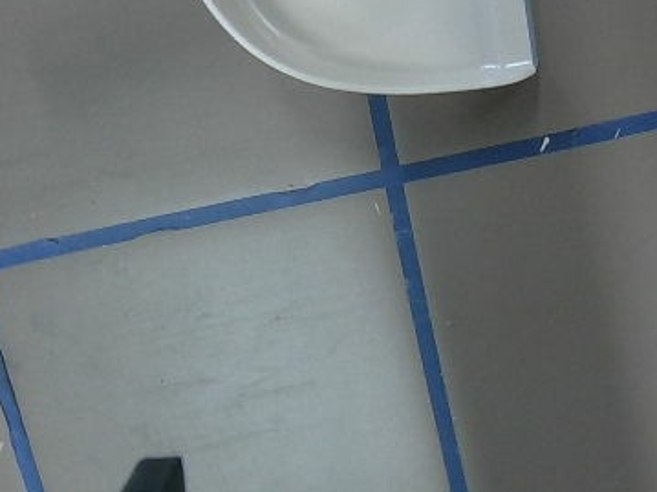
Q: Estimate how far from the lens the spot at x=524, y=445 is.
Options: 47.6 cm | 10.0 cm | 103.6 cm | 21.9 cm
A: 47.6 cm
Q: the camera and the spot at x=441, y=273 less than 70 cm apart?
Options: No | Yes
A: Yes
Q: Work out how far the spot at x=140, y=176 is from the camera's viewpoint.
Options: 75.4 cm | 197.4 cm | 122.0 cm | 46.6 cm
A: 46.6 cm
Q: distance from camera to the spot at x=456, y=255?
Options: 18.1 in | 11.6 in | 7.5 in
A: 18.1 in
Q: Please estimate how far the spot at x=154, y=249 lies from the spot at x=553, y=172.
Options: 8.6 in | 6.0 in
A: 8.6 in
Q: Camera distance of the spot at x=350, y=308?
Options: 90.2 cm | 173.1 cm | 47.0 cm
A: 47.0 cm
